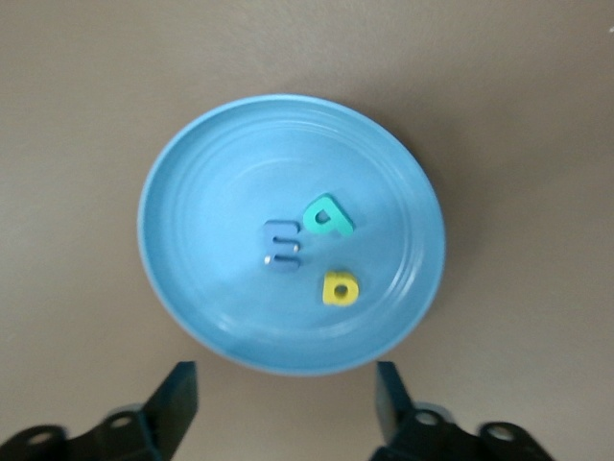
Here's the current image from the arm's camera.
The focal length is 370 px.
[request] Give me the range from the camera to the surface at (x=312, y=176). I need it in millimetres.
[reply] 238 millimetres
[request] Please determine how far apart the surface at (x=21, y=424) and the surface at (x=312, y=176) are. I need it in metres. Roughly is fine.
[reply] 0.40 metres
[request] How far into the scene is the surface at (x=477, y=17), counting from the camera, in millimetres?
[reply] 200 millimetres
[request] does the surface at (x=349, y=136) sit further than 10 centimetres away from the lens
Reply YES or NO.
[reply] YES
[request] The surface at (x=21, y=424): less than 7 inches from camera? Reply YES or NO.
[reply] NO
